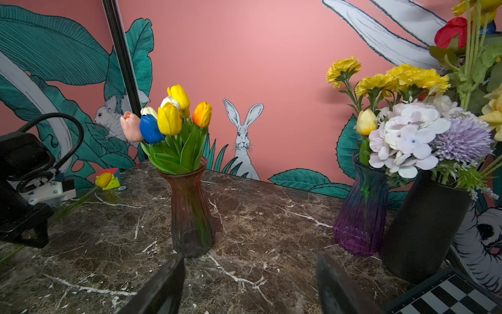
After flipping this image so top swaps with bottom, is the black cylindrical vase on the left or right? Right
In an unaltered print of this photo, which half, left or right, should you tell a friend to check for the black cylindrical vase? Right
